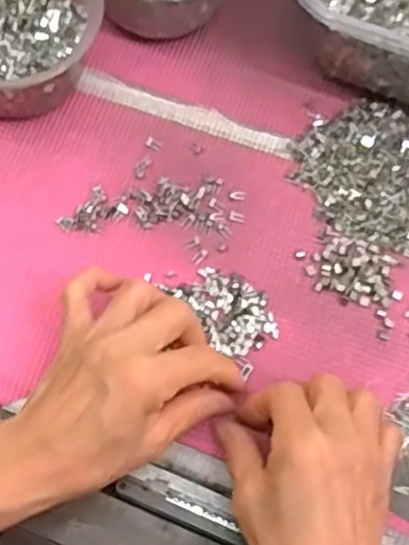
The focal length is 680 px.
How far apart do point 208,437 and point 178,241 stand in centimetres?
12.8

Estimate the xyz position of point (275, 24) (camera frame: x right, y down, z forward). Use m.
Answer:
(0.050, -0.175, 0.516)

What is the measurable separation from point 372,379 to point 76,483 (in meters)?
0.190

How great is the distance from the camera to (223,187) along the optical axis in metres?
0.456

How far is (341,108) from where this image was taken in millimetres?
491

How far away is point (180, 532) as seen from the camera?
374 millimetres

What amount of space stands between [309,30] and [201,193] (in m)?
0.154

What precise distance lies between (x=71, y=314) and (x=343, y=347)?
16.8 centimetres

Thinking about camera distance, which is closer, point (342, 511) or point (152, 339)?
point (342, 511)

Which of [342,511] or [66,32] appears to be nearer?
[342,511]

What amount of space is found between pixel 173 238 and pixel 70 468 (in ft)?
0.564

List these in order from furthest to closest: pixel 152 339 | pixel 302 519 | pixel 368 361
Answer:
pixel 368 361 > pixel 152 339 > pixel 302 519

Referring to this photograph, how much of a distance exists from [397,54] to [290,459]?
0.268 meters

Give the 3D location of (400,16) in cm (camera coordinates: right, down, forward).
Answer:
(12.4, -16.1, 46.6)

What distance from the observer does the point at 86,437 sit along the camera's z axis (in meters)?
0.320

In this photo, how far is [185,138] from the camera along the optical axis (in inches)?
18.51

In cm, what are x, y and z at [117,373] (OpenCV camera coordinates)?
(-4.2, 4.9, 32.5)

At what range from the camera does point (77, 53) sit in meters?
0.426

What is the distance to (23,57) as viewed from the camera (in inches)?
16.92

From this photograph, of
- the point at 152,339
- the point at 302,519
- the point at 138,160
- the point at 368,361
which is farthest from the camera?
the point at 138,160

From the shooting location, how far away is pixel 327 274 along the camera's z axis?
1.423 ft

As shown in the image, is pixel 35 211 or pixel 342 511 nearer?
pixel 342 511

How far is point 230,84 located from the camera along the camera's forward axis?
0.497 metres
